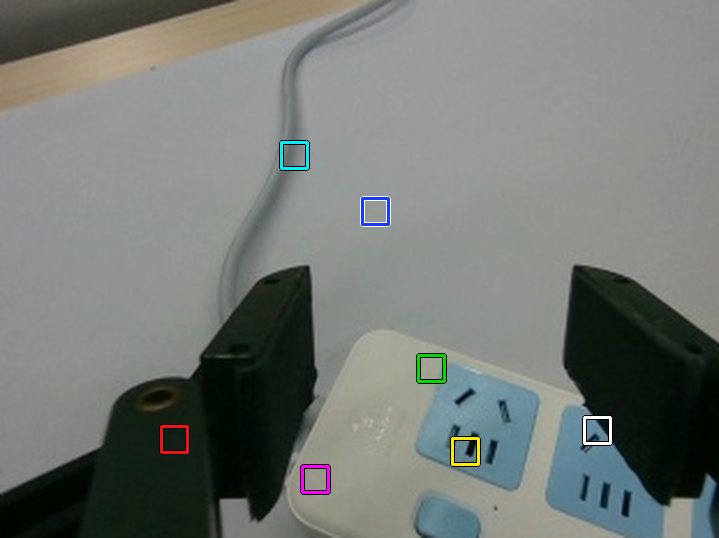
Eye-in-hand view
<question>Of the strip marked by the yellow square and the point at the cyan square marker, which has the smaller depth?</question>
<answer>strip marked by the yellow square</answer>
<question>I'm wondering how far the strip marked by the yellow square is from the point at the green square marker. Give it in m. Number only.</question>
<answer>0.031</answer>
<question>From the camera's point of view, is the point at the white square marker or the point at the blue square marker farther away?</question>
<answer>point at the blue square marker</answer>
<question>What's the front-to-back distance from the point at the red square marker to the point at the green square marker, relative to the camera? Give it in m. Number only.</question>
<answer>0.113</answer>
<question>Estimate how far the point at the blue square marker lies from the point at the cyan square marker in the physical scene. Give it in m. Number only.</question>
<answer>0.062</answer>
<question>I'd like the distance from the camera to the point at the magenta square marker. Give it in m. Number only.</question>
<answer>0.156</answer>
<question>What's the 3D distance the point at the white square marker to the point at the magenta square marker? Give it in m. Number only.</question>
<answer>0.092</answer>
